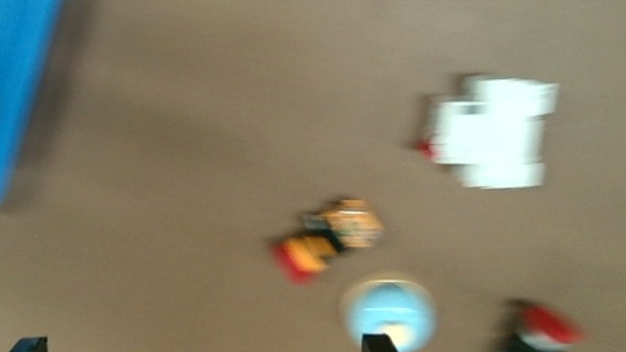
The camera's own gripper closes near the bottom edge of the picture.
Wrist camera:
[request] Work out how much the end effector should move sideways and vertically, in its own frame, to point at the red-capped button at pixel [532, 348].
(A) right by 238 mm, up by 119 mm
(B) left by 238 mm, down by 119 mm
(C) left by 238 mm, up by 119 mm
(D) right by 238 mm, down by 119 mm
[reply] (D)
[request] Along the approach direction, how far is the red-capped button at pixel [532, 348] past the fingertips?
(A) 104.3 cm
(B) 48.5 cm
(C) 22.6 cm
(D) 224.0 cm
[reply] (C)
